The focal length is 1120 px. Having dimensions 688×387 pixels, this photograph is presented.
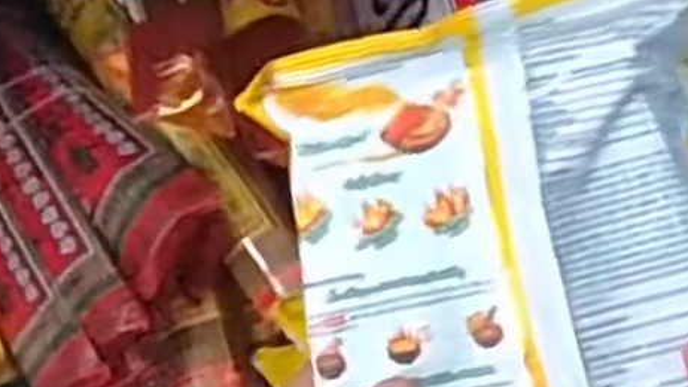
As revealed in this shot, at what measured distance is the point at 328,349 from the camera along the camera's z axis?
11.51 inches

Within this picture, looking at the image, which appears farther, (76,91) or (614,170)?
(76,91)

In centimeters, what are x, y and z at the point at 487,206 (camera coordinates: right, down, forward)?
(3.7, 0.3, 28.5)

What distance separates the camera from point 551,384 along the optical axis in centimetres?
27.8

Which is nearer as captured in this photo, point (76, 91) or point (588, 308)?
point (588, 308)

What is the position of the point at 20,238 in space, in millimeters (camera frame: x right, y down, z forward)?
(-165, 23, 579)

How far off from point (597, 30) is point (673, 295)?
70 millimetres

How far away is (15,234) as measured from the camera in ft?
1.907

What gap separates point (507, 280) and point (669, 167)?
0.050 meters

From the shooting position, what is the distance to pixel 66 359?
57.6 cm

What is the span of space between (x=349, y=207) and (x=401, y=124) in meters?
0.026

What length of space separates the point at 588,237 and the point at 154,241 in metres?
0.315

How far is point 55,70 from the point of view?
619mm

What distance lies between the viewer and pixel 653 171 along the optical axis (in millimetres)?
281

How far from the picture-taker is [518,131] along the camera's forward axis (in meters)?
0.281

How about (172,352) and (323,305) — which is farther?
(172,352)

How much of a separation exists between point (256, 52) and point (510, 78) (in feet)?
1.051

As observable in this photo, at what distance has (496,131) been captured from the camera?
284 mm

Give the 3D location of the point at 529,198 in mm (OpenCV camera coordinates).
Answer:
(46, 1, 278)

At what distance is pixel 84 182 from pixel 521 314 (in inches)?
13.78

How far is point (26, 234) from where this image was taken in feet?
1.896
